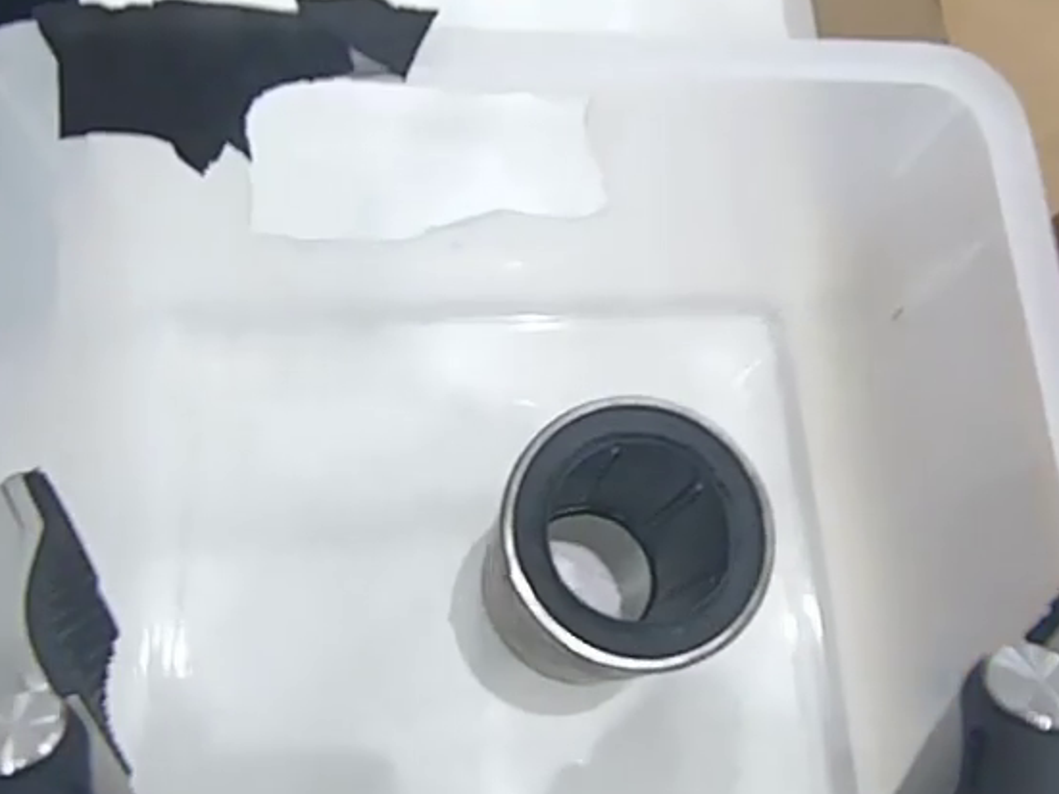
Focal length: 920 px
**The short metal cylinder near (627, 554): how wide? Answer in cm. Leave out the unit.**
5.3

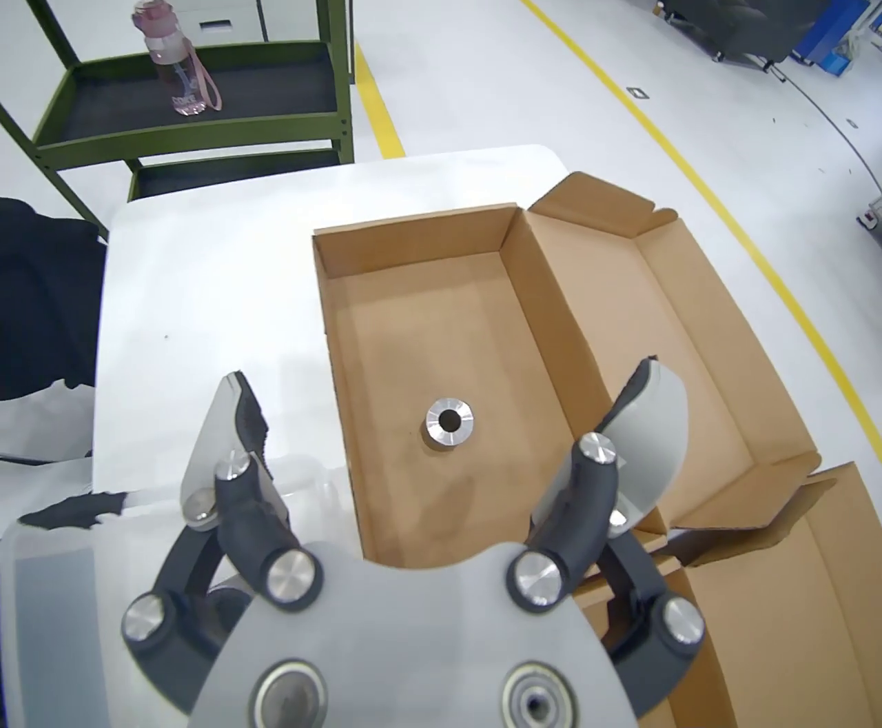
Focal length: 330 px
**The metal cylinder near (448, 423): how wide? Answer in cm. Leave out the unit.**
3.9

